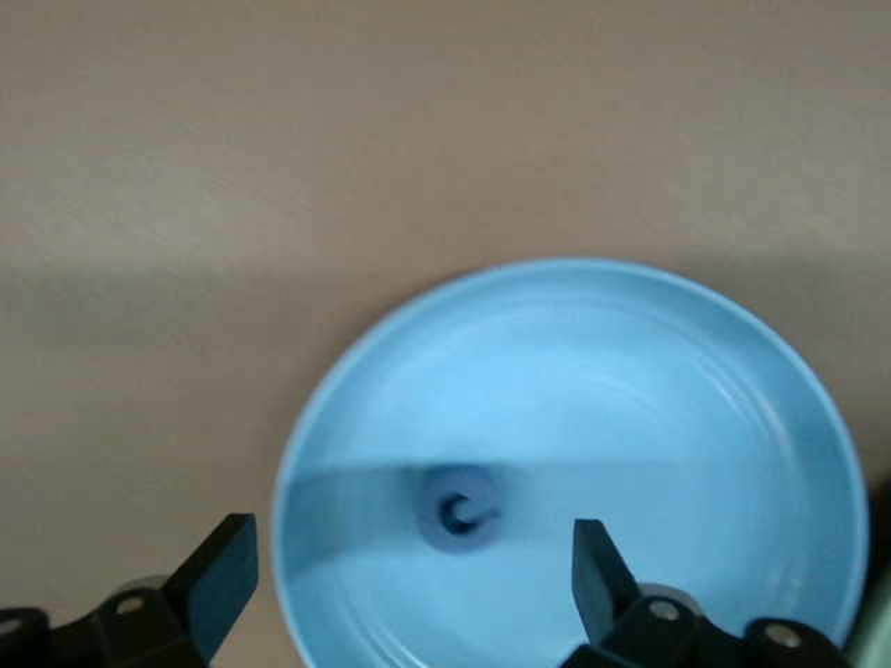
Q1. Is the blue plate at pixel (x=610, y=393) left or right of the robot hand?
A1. right

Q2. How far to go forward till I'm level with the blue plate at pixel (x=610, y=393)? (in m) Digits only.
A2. 0.033

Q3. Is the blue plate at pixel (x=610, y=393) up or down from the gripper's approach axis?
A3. up

